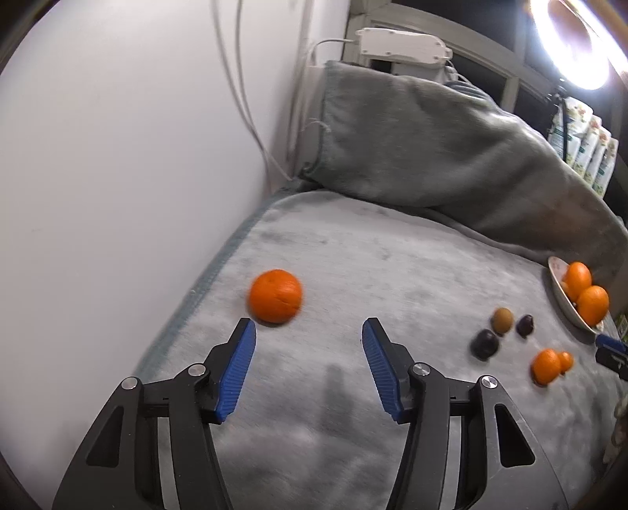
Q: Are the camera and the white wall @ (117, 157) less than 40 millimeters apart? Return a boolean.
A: False
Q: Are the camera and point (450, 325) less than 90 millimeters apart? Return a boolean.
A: False
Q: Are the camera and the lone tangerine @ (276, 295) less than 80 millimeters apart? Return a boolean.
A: False
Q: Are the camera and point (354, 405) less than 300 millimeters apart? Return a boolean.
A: True
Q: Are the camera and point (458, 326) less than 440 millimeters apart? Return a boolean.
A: True
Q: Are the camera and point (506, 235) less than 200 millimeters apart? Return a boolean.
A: False
